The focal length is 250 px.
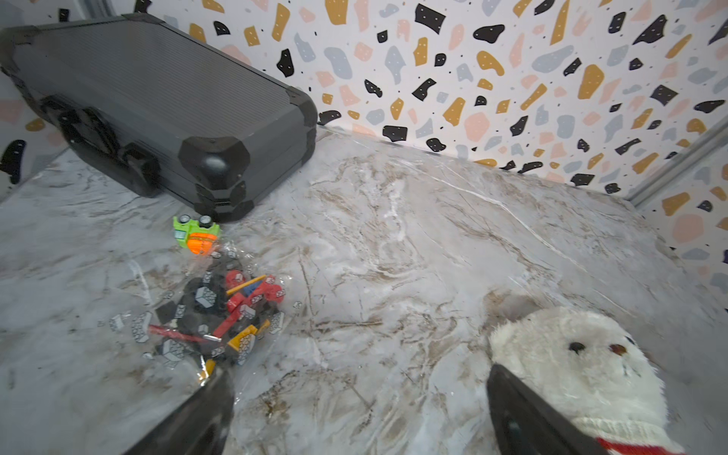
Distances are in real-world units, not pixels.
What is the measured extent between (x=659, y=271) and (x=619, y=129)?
11.40 inches

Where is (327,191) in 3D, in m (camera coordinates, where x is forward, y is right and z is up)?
(0.414, -0.053, 0.071)

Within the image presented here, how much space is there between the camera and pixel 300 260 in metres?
0.33

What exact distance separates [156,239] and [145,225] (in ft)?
0.08

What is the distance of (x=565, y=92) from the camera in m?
0.51

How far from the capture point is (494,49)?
465mm

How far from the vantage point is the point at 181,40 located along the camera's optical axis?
392mm

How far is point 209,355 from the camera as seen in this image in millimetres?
225

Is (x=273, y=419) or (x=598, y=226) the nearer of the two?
(x=273, y=419)

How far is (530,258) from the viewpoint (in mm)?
433

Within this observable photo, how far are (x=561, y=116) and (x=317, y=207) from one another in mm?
557

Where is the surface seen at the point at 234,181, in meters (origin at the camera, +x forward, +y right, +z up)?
(0.285, -0.140, 0.060)

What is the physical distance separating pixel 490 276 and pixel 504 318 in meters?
0.06

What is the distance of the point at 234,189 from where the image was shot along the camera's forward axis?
29.3 centimetres

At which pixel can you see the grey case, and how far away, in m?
(156, 99), 0.295 m

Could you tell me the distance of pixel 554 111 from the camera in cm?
53.9

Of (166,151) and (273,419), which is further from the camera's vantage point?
(166,151)

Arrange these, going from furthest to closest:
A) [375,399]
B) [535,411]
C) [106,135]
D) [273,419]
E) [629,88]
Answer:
[629,88]
[106,135]
[375,399]
[273,419]
[535,411]
